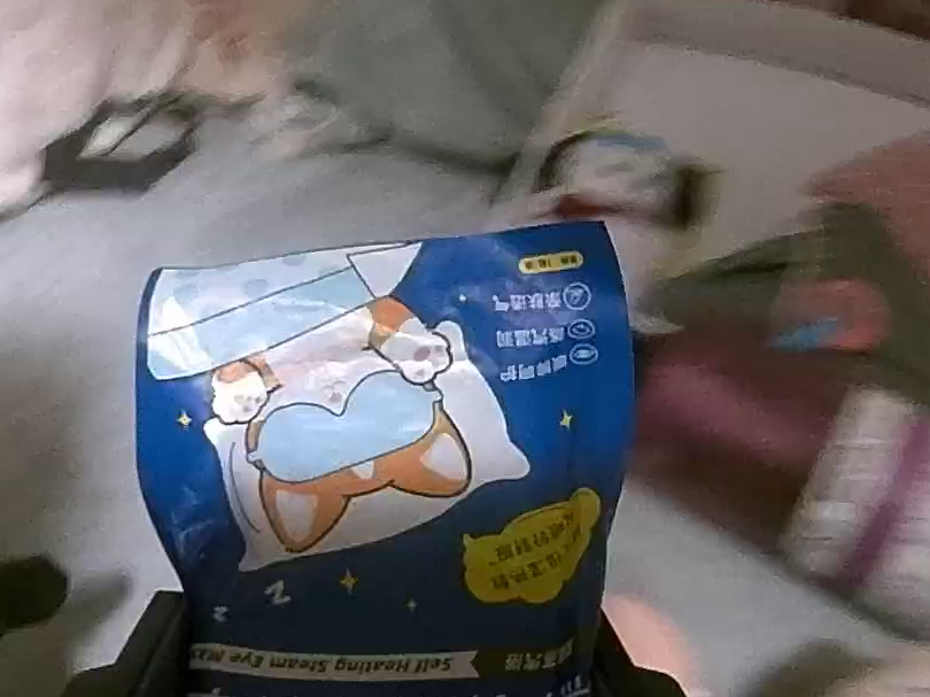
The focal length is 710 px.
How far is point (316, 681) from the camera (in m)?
0.11
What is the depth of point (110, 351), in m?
0.32
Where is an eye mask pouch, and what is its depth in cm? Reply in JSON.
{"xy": [389, 544], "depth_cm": 11.6}
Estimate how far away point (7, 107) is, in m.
0.49
